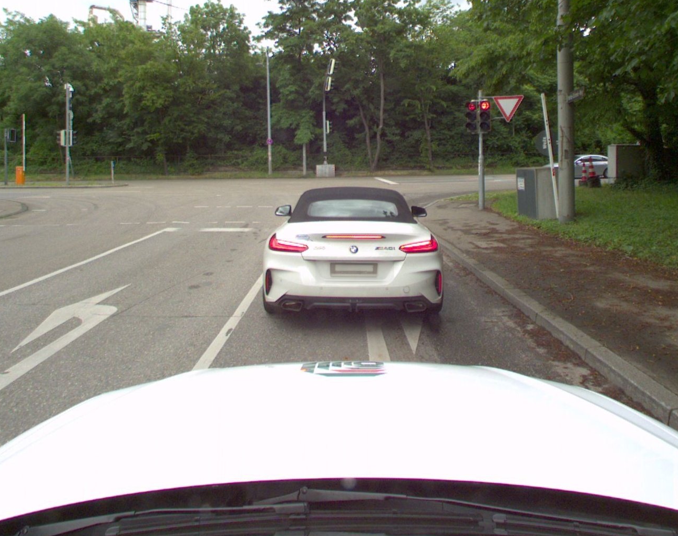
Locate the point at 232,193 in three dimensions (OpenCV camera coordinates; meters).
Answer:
(-5.10, -3.48, 23.75)

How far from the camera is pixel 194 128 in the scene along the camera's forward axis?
1490 inches

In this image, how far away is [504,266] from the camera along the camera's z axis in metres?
7.50

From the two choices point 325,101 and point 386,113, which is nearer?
point 386,113

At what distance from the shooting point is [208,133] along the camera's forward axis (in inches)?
1546

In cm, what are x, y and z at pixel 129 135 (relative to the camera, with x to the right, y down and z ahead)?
(-1692, -1044, 3947)

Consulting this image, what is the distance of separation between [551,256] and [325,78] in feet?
106

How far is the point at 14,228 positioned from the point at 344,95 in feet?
99.3

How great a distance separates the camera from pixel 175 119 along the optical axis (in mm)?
38266

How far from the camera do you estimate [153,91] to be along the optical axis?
34.4 m

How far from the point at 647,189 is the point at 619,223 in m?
8.58

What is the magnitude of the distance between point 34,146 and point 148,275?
1618 inches

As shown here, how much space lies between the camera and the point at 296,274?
481 cm

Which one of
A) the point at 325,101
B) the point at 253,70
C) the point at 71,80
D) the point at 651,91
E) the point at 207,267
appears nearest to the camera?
the point at 207,267

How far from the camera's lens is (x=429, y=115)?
3846 centimetres

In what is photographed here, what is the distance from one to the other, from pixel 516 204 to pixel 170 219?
9944 millimetres

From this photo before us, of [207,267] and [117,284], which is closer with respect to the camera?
[117,284]

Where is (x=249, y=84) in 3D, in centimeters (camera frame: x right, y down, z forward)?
(-774, -1531, 4127)

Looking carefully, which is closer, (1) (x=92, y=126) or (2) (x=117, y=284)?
(2) (x=117, y=284)

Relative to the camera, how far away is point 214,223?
514 inches

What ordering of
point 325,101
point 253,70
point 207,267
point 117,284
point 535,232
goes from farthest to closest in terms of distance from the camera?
point 325,101 → point 253,70 → point 535,232 → point 207,267 → point 117,284

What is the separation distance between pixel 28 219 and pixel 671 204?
17438 mm

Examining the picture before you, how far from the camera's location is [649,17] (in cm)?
511
